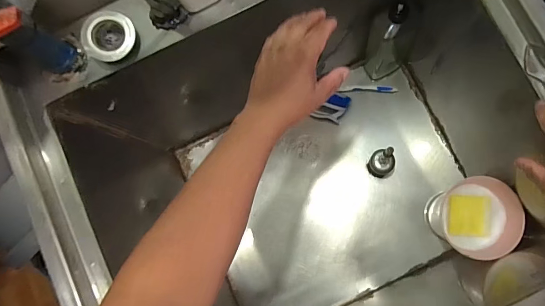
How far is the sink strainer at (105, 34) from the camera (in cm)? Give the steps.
Edge pixels: (79, 37), (137, 37)
Actual size ≈ 8.2 cm
Size in pixels = 137 − 79 = 58 px
Focal length ≈ 350 px
Distance = focal length × actual size ÷ size in pixels = 350 × 8.2 ÷ 58 = 49.5 cm
